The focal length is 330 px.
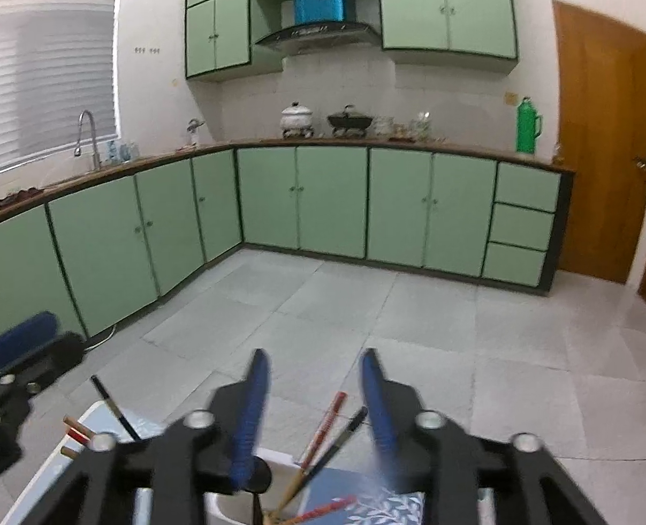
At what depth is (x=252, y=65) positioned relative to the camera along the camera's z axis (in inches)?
77.29

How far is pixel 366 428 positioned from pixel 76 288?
4.407 feet

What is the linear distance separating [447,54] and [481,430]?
186.0 cm

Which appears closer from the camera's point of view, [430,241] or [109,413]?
[109,413]

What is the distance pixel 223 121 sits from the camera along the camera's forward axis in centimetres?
265.2

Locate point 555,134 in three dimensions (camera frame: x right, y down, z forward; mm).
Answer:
(1584, -888, 1695)

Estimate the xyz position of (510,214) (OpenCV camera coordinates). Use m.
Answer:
(1.029, -0.275, 1.578)

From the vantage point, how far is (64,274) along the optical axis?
1110 millimetres

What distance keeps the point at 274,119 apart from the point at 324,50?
2.316 ft

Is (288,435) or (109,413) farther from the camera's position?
(288,435)

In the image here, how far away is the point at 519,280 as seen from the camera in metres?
1.69

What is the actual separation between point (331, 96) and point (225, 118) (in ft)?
3.31

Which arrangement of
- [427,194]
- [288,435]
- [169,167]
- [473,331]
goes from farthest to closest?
[427,194]
[169,167]
[473,331]
[288,435]

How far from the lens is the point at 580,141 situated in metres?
1.62

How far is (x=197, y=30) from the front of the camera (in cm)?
191.7

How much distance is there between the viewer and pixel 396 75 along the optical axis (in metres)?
2.00

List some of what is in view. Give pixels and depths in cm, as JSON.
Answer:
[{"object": "spoon", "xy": [258, 480], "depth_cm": 23.4}, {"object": "tiled floor", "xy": [421, 336], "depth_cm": 140.8}]

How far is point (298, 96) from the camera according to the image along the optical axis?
91.38 inches
